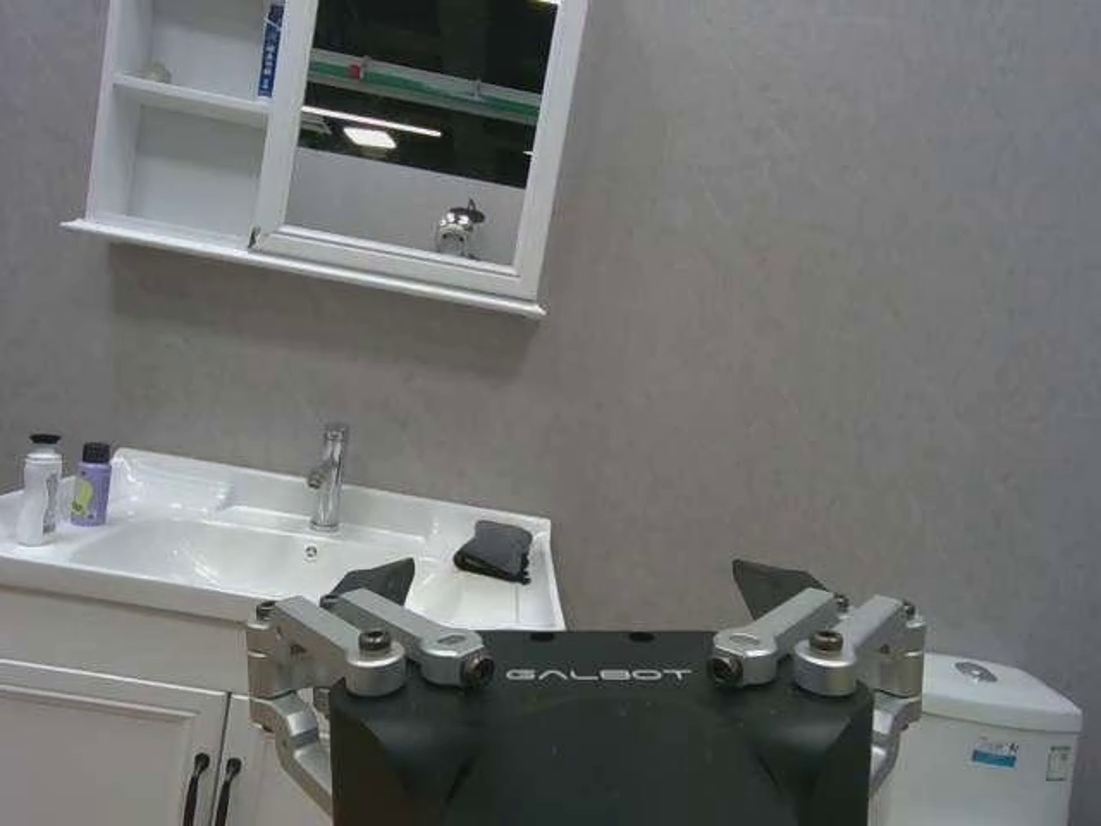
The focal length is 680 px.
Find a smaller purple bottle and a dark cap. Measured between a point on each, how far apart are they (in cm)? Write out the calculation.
Smaller purple bottle: pixel (93, 486), depth ~ 96.9 cm
Dark cap: pixel (45, 439), depth ~ 85.1 cm
Gap in the image plane ~ 7.4 cm
Depth gap = 96.9 - 85.1 = 11.8 cm
Straight-line distance = sqrt(gap in the image plane**2 + depth gap**2) = sqrt(7.4**2 + 11.8**2) = 13.9 cm
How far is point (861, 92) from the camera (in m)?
1.19
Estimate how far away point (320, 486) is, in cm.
114.3
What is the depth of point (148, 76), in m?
1.09
